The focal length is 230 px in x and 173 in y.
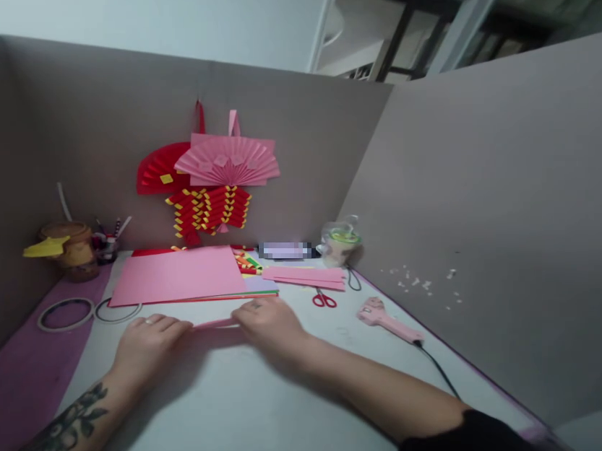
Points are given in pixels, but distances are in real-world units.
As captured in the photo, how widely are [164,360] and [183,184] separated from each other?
450 mm

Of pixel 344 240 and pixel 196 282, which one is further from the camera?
pixel 344 240

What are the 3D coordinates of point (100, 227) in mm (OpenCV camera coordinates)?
(-536, 6, 494)

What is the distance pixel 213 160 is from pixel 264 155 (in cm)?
13.3

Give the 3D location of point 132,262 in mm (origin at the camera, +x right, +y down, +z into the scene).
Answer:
(-437, 129, 499)

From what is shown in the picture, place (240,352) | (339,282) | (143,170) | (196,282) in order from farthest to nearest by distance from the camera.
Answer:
(339,282), (196,282), (143,170), (240,352)

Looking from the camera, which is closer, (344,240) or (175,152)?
(175,152)

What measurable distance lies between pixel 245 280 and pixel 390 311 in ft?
1.097

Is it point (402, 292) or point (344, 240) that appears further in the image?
point (344, 240)

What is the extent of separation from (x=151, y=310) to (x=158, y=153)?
1.450 feet

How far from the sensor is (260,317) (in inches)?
12.07

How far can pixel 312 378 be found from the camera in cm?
29.9

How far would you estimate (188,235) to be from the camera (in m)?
0.583

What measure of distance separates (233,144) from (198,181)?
138 mm

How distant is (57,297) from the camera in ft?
1.130

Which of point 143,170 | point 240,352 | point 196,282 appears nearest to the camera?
point 240,352

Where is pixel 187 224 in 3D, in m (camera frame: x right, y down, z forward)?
(-0.301, -0.006, 0.555)

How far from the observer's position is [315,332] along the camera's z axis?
0.461 metres

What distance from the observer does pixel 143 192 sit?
44.4 cm

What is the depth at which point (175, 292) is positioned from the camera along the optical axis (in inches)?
17.69

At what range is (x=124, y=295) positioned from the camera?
399 millimetres

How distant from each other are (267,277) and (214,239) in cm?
24.8

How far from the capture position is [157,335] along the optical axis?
10.00 inches
